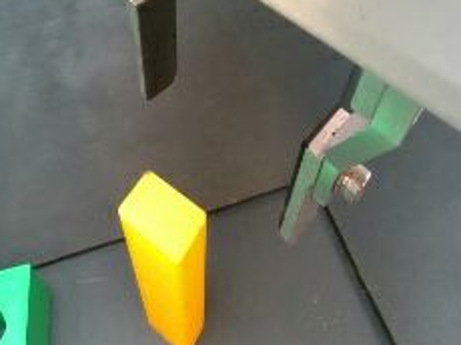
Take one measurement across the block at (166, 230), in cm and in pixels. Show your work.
Actual span ≈ 14.3 cm
Edges: (150, 172), (196, 338)
Span in pixels = √((196 − 150)² + (338 − 172)²) = 172 px
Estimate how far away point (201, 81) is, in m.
0.35
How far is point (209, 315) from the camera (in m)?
0.33
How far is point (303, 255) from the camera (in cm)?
35.7
